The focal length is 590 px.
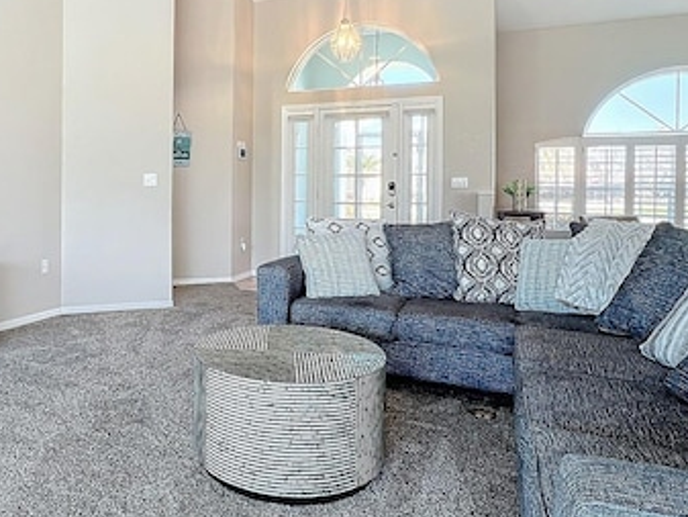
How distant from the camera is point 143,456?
2.30 meters

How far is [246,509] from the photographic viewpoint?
202 cm

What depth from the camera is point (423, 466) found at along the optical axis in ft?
7.95

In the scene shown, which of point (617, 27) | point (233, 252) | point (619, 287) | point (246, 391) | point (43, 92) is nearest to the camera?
point (246, 391)

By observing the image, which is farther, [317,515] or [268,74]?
[268,74]

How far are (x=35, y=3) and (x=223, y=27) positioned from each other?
240 cm

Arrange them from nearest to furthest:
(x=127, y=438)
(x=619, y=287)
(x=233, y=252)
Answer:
(x=127, y=438)
(x=619, y=287)
(x=233, y=252)

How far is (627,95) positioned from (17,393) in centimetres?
784

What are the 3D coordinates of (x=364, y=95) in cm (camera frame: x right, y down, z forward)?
(19, -186, 671)

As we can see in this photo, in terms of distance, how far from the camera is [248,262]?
6861 millimetres

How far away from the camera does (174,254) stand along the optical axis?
5976 mm

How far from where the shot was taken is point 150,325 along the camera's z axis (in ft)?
14.0

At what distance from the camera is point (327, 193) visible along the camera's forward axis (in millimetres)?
6971

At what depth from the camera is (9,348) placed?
354cm

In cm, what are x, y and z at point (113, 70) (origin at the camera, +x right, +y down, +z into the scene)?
(-188, -154, 446)

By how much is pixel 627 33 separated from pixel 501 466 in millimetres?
7138

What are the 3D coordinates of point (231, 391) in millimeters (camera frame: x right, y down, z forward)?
(-393, 444, 2029)

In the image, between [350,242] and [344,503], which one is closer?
[344,503]

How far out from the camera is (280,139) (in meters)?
6.94

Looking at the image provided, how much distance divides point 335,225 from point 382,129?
3.31 metres

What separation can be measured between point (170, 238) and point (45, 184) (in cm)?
114

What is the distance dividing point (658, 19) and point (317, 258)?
6.60 meters

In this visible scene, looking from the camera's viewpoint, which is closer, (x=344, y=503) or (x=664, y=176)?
(x=344, y=503)
